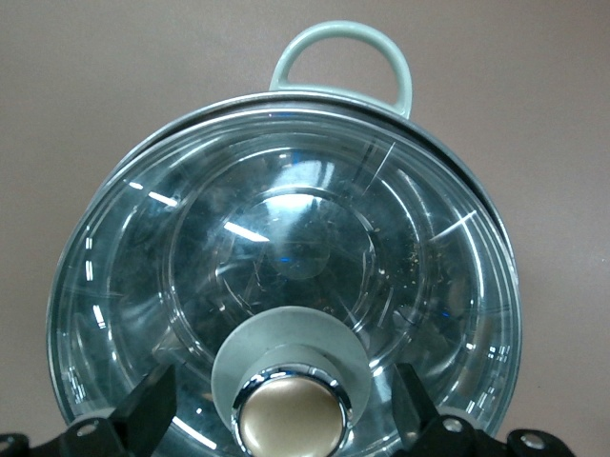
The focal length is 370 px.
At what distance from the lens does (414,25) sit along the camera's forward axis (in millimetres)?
282

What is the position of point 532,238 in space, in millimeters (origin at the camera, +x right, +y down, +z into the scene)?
(198, 5, 323)

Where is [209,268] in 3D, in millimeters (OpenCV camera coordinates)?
(-46, 17, 173)

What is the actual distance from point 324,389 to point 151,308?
0.095 meters

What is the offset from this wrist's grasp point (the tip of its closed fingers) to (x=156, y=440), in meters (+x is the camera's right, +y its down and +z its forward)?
(-0.044, 0.012, -0.033)

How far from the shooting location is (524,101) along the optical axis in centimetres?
29.7

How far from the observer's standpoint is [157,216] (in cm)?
16.4

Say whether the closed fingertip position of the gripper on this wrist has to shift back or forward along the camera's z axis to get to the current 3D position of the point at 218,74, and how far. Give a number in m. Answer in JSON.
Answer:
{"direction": "forward", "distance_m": 0.121}

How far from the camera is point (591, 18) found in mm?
285

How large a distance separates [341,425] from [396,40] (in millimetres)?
273

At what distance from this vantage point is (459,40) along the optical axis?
28.5cm

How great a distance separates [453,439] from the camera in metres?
0.097

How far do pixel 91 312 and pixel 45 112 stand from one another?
209mm

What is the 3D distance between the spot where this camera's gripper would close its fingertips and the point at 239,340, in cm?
2.9

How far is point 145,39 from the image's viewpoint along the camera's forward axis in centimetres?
27.8

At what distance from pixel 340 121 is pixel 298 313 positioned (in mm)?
79

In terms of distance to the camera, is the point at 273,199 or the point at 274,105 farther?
the point at 273,199

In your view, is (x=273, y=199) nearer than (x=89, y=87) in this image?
Yes

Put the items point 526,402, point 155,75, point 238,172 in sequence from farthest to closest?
point 526,402 > point 155,75 > point 238,172

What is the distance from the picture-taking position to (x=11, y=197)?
0.990 ft

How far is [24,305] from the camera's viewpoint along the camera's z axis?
0.323m

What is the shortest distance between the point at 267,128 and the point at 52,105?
23.7 centimetres

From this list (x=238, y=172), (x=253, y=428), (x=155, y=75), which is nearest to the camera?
(x=253, y=428)

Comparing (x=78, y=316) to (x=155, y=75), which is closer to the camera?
(x=78, y=316)

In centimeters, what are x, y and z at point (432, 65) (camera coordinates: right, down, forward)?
(9.8, -13.2, 28.9)

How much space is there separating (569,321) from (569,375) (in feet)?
0.190

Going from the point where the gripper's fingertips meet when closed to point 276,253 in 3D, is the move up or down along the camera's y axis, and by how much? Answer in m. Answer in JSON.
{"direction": "up", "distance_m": 0.052}
